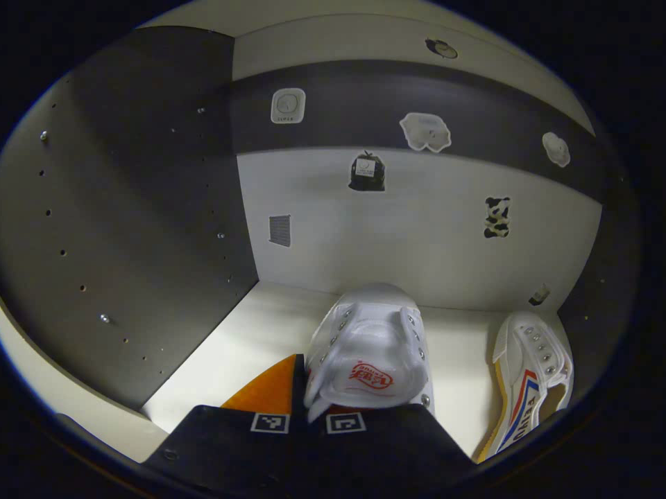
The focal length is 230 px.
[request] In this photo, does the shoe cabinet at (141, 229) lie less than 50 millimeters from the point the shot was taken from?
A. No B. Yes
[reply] A.
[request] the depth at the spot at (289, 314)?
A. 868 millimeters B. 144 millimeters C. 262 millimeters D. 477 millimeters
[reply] C.
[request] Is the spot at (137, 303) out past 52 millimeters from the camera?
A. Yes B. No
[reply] A.
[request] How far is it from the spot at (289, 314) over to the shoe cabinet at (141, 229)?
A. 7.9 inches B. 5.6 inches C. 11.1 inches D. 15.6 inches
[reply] A.
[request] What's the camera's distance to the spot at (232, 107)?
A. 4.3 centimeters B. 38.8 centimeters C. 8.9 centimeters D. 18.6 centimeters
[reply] D.
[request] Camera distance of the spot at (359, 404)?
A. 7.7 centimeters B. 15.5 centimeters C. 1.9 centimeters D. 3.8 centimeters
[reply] A.
